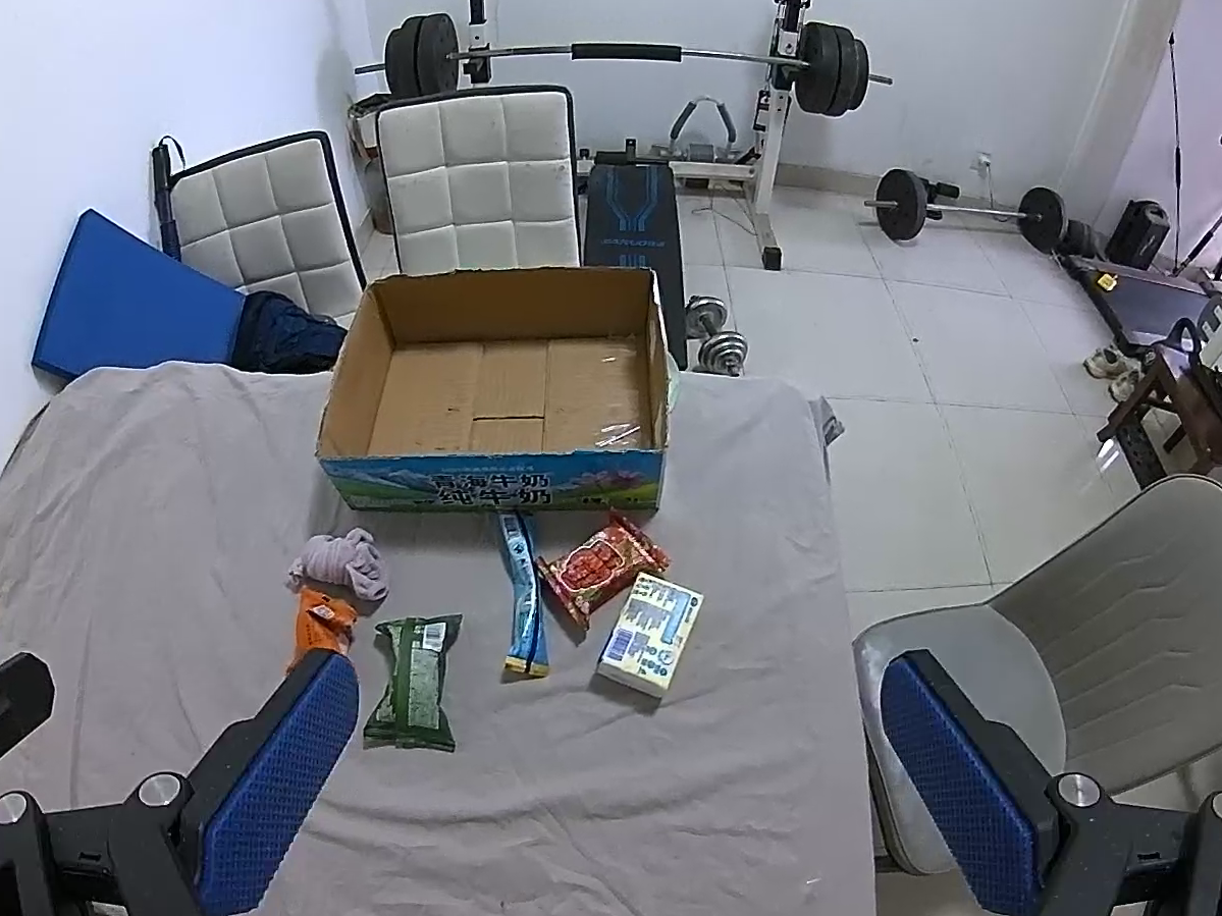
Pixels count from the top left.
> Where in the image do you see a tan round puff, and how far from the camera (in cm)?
I don't see any tan round puff in this image.
> At which pixel can you see the white-blue tissue pack, and how far away, in cm?
(652, 637), 52 cm
> Find a red packet. Give the pixel, then the depth in cm.
(604, 570), 57 cm
